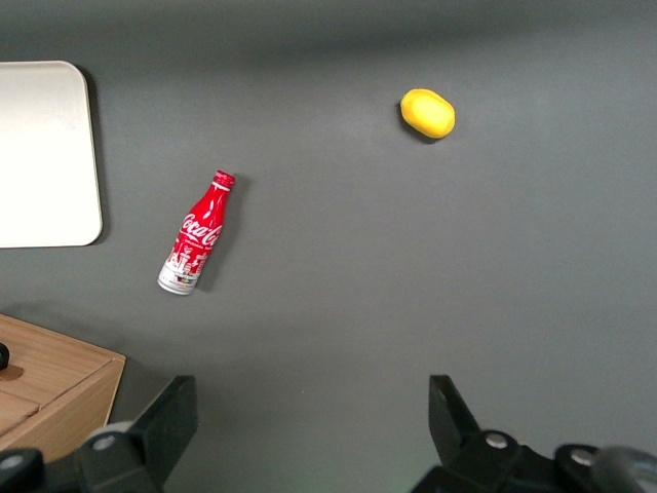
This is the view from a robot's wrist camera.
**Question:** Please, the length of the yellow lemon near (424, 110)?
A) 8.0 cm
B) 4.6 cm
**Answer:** A)

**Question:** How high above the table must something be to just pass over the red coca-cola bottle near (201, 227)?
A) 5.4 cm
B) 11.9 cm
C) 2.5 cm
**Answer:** A)

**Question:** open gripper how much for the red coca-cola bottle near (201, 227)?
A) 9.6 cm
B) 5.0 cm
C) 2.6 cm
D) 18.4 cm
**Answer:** B)

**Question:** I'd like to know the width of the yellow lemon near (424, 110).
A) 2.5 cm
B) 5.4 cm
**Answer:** B)

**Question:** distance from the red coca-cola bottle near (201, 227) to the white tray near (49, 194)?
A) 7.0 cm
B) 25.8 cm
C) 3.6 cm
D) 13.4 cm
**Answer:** B)

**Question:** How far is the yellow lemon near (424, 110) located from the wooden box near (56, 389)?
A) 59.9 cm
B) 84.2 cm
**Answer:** A)

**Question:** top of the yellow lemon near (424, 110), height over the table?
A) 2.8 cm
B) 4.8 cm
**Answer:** B)

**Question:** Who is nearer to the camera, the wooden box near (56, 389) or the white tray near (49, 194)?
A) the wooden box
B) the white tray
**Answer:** A)

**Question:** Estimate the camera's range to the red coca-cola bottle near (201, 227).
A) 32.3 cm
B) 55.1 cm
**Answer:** B)

